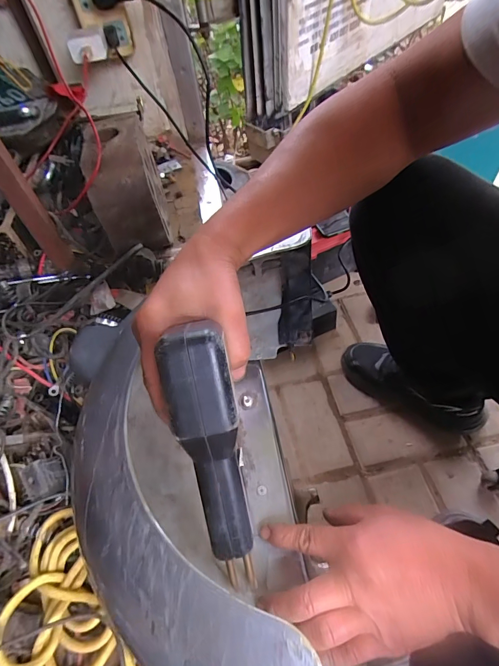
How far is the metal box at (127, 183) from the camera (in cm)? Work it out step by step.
Endpoints: (113, 114), (153, 250)
True span ≈ 20.8 cm
Apparent span = √((153 - 113)² + (250 - 114)²) = 142 px
Focal length ≈ 370 px
Distance = focal length · true span / apparent span = 370 · 20.8 / 142 = 54.2 cm
